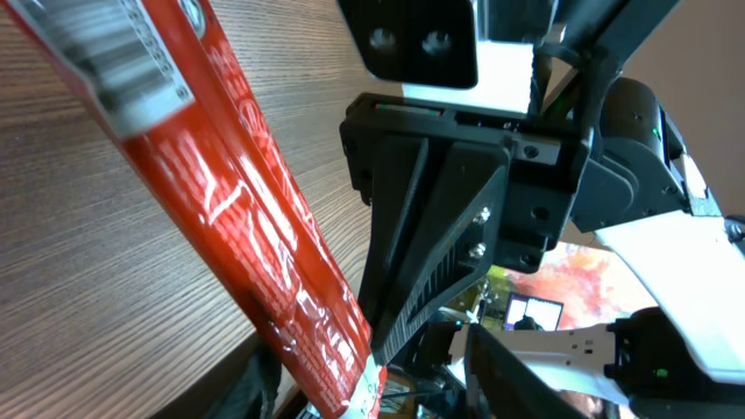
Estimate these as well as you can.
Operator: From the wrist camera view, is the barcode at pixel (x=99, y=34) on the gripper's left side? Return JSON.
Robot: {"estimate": true}
